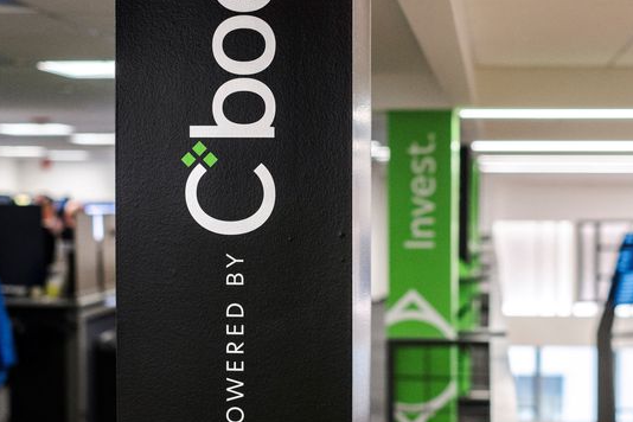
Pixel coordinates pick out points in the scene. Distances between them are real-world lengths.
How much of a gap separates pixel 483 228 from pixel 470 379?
400 inches

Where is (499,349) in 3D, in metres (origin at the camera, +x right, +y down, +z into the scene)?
(1.66, 1.25, 8.41)

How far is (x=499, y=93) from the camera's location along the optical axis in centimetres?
553

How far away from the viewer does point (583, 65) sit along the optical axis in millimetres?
5333

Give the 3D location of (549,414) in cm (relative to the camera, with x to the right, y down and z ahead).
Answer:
(453, 395, 1798)

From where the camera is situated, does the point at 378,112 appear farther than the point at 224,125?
Yes

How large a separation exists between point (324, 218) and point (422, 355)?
17.1ft

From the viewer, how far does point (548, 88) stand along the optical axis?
543 centimetres

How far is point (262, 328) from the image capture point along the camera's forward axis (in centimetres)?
153

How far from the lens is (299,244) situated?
1514mm

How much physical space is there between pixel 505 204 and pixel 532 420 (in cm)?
430

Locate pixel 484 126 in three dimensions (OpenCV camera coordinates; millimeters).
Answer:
(1287, -650, 7055)

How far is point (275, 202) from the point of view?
1.52 metres

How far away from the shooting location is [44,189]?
18646 millimetres

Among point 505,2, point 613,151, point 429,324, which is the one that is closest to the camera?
point 505,2

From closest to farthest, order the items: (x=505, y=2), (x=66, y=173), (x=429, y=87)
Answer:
(x=505, y=2), (x=429, y=87), (x=66, y=173)

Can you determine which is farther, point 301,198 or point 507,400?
point 507,400

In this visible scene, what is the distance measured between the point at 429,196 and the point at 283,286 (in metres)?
4.97

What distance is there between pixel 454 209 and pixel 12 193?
1344 centimetres

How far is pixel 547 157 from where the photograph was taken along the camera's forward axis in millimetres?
9865

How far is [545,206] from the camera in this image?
16.7m

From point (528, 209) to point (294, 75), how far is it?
15772 mm

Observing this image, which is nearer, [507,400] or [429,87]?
[429,87]
